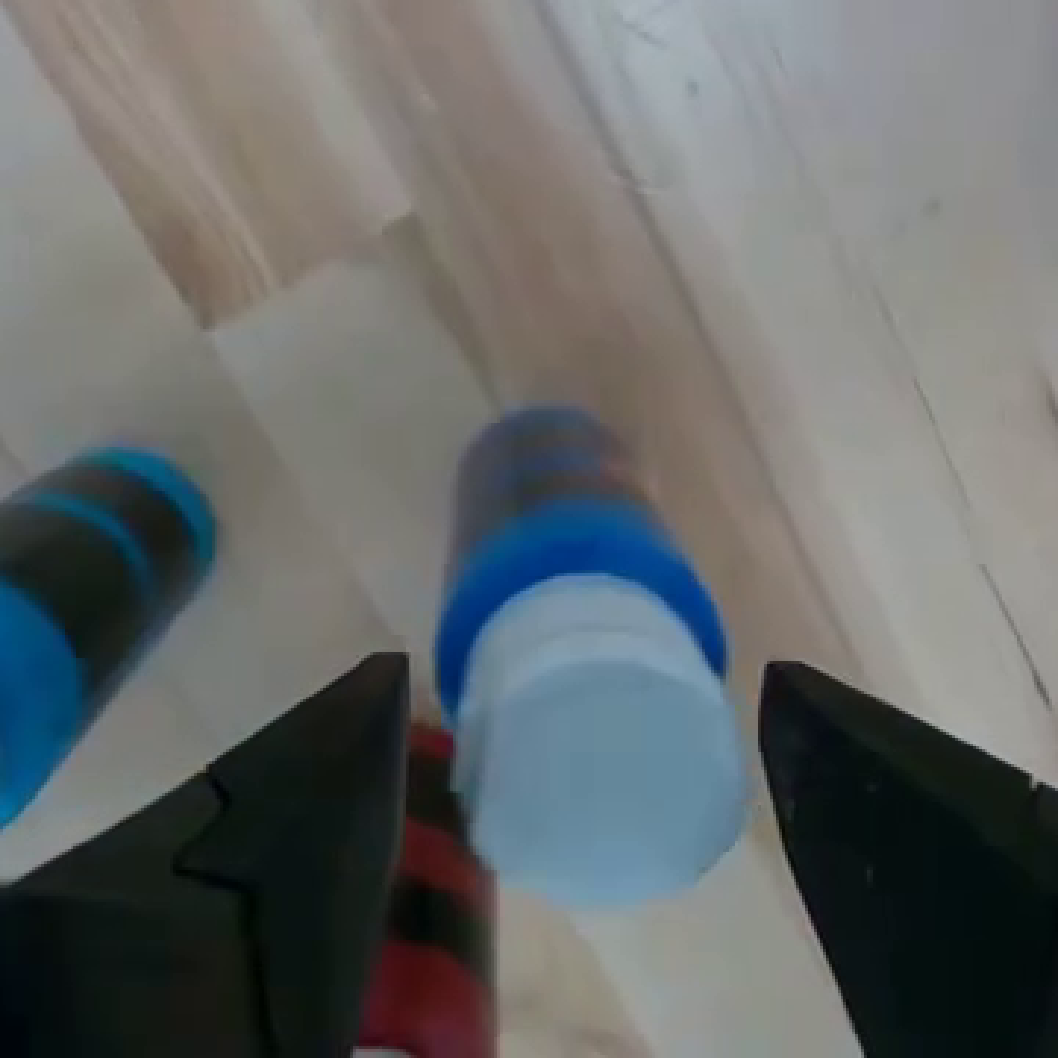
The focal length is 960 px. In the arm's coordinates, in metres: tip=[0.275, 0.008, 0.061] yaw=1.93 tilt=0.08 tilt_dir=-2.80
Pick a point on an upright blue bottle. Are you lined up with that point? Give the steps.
Upright blue bottle: at (574, 721)
Where the gripper would land: (593, 696)
Gap right in the image ~ -0.004 m
Gap up in the image ~ 0.010 m (measured parallel to the ground, though from here the point appears below the landing spot)
Image right, in the arm's axes = (cos(yaw), sin(yaw)) = (cos(1.93), sin(1.93)) = (-0.352, 0.936)
Image up, in the arm's axes = (-sin(yaw), cos(yaw)) = (-0.936, -0.352)
Move = gap right * image right + gap up * image up = -0.004 * (-0.352, 0.936) + 0.010 * (-0.936, -0.352) = (-0.008, -0.007) m
New position = tip + move = (0.275, 0.008) + (-0.008, -0.007) = (0.267, 0.001) m
Distance to move = sqrt((-0.008)**2 + (-0.007)**2) = 0.011 m
Lined up (within 0.02 m)? 0.011 < 0.02, so yes
